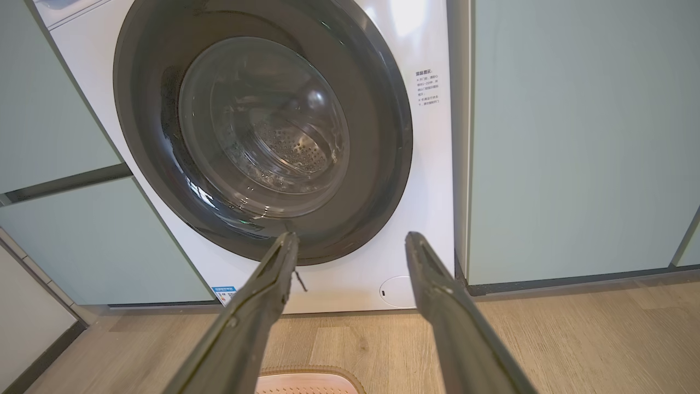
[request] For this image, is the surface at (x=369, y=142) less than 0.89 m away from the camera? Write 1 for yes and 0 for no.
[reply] 1
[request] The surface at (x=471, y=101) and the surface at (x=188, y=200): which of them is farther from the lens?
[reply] The surface at (x=188, y=200)
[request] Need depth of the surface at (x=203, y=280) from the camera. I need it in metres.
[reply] 0.692 m
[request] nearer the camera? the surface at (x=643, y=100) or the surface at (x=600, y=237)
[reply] The surface at (x=643, y=100)
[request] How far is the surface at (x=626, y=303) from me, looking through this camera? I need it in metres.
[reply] 0.559 m
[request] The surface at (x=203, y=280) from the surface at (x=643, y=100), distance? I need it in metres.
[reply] 0.952 m
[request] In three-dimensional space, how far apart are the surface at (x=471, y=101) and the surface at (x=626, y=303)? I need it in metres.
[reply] 0.587 m
